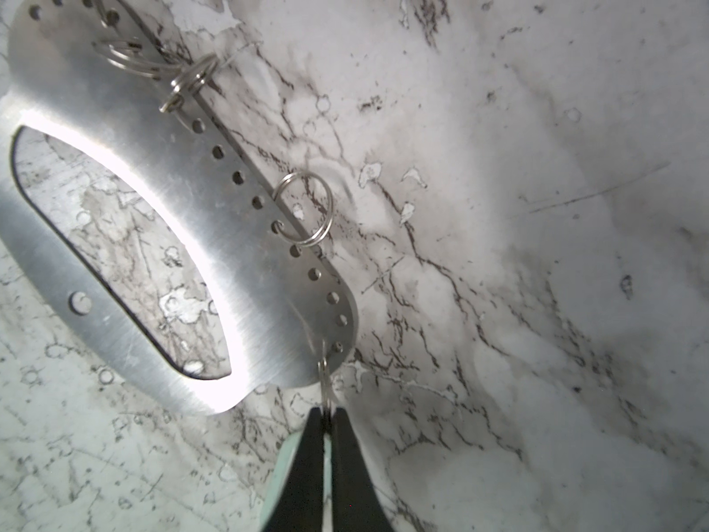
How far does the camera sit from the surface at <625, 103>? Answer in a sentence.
The scene depth at the surface at <625, 103> is 114 millimeters.
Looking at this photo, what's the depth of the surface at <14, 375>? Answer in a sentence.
The depth of the surface at <14, 375> is 99 millimeters.
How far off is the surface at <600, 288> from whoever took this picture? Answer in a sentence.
The camera sees the surface at <600, 288> at a depth of 123 millimeters.
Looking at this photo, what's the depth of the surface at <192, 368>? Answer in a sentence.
The surface at <192, 368> lies at roughly 107 millimeters from the camera.
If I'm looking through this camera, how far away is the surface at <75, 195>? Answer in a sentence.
The surface at <75, 195> sits 93 millimeters from the camera.
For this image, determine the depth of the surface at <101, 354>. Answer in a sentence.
The z-distance from the camera to the surface at <101, 354> is 102 millimeters.
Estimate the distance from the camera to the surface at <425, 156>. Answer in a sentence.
The depth of the surface at <425, 156> is 107 millimeters.
